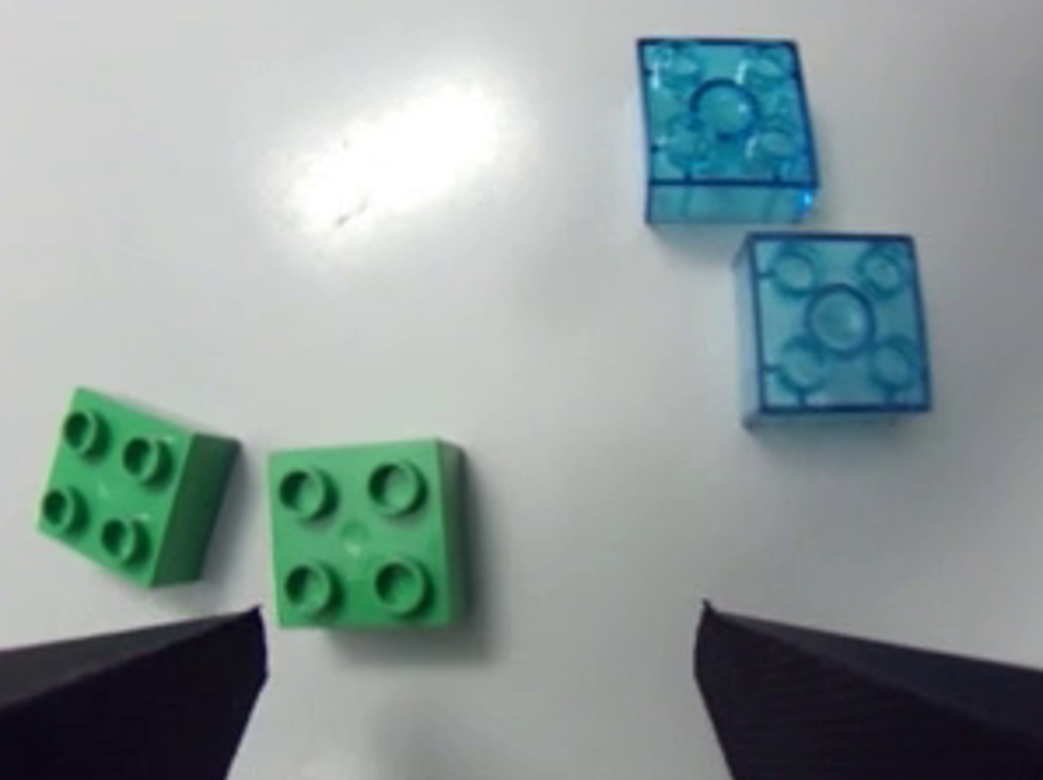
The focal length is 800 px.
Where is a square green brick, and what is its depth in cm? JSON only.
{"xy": [365, 501], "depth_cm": 13.1}
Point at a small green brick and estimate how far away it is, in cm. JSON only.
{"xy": [141, 470], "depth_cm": 14.1}
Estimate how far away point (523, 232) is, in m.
0.152
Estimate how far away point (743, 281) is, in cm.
13.1
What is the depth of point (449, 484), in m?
0.138
